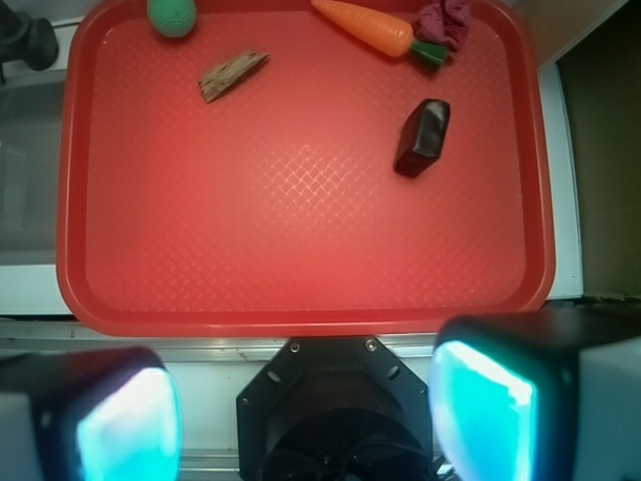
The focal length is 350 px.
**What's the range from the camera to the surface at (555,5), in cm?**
26.0 cm.

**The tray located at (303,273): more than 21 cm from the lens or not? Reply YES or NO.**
YES.

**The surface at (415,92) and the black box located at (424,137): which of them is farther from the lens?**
The surface at (415,92).

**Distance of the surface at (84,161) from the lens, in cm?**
26.9 cm.

